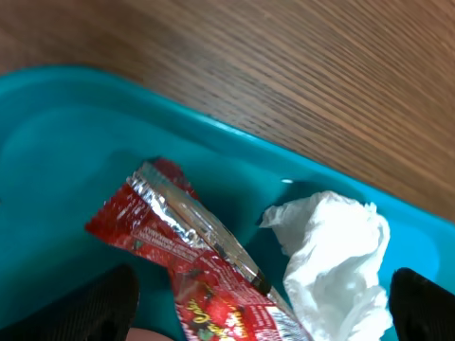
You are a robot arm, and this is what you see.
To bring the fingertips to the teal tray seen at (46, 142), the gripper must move 4in left, 1in up and 2in forward.
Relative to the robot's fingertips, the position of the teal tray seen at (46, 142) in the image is higher.
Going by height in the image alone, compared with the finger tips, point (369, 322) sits lower.
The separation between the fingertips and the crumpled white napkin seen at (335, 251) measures 3in.
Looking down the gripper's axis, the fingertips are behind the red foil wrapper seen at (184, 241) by 1in.
